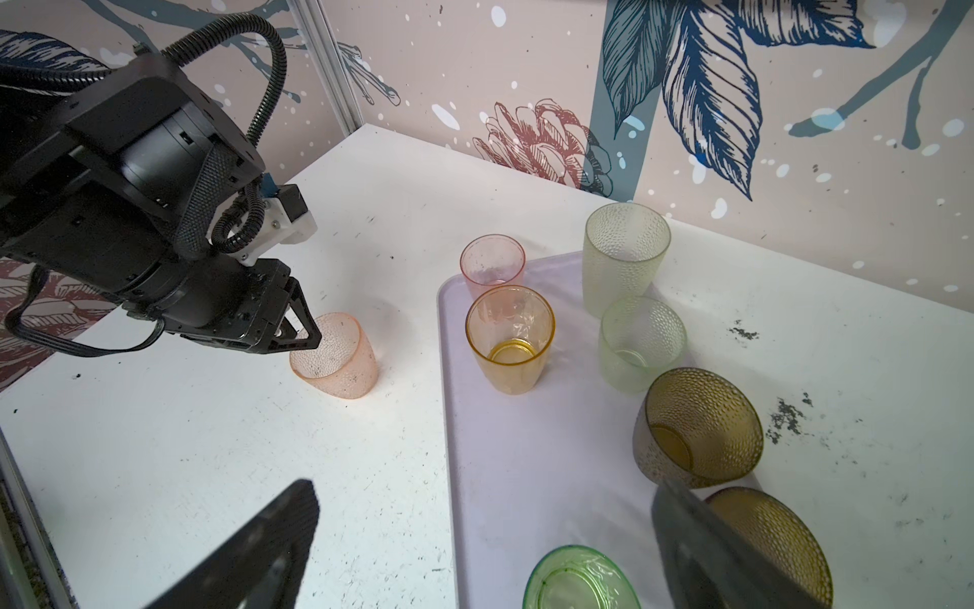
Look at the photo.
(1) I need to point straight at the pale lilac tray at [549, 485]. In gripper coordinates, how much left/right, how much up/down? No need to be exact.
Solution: right by 6 centimetres, down by 20 centimetres
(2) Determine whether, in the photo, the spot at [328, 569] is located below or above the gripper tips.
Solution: below
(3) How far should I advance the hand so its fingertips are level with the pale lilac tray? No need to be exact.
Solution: roughly 15 centimetres
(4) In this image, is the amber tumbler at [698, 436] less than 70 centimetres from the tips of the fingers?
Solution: yes
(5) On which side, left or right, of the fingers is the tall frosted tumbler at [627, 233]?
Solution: right
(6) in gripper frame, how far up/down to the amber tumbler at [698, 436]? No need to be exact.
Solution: down by 15 centimetres
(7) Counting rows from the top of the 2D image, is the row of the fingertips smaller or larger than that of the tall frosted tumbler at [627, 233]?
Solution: larger
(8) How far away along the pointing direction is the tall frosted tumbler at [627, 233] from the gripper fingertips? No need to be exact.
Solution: roughly 31 centimetres
